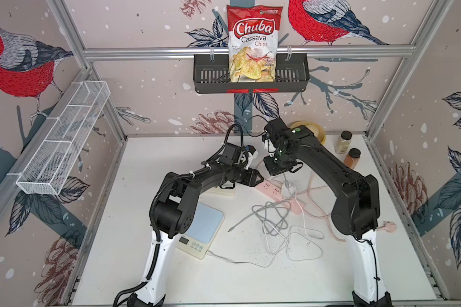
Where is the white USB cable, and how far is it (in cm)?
(270, 265), 85.3 cm
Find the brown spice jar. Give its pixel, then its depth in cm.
(351, 159), 103.5 cm
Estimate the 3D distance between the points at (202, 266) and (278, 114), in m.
0.74
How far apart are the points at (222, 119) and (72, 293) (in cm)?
85.9
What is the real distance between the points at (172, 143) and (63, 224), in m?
0.54
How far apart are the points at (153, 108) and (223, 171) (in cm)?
57.5
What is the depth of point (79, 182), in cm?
95.6
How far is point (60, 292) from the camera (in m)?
0.83
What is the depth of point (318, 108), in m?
1.20
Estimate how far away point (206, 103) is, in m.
1.17
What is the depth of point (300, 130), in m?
0.72
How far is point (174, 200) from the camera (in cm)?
65.2
